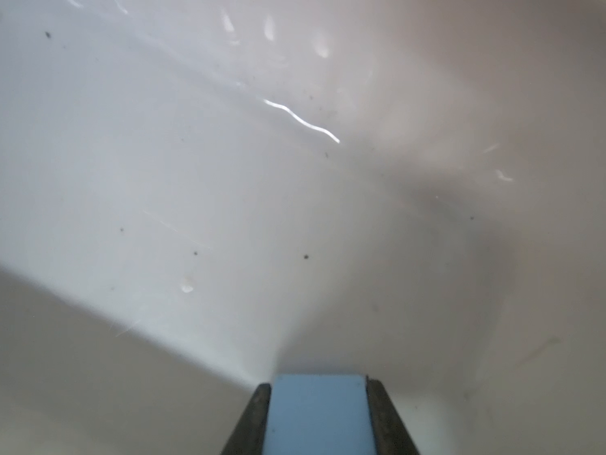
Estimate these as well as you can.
**How far must you still advance to be level with the white tub at (237, 191)?**
1.1 inches more.

**In the wrist camera's image, what's the vertical gap between the white tub at (237, 191) and the gripper's pointing direction?**
Target offset 2.4 inches up.

**what's the side-to-side gap from the fingers to the white tub at (237, 191)**
1.1 inches to the left.

